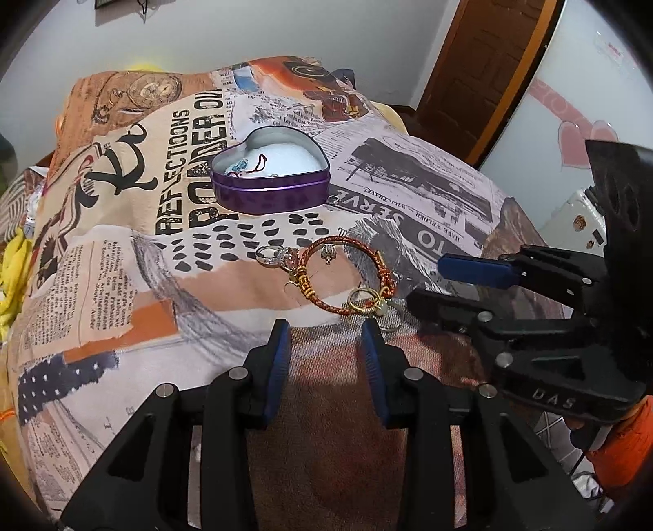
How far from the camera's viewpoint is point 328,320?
147mm

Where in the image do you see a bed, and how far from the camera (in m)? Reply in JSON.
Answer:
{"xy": [122, 286], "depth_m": 0.109}

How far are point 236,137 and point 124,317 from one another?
0.22 metres

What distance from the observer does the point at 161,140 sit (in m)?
0.22

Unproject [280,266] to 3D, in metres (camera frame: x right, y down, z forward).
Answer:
(-0.031, 0.002, 0.165)

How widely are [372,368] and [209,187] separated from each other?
0.20m

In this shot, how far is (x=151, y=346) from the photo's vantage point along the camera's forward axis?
9.1 cm

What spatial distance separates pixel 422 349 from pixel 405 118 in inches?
88.44

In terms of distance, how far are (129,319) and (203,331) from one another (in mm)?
43

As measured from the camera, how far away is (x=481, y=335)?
0.09m

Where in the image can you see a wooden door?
(482, 69)

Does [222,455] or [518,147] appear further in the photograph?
[518,147]

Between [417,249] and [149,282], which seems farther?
[417,249]

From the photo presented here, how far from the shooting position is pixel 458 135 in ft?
5.23

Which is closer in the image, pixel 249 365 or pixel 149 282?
pixel 249 365

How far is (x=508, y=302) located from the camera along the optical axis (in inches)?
6.46

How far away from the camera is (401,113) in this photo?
1.88 metres

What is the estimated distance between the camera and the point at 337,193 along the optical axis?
218 millimetres

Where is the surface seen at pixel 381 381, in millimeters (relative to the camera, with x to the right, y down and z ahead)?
(18, 38, 74)
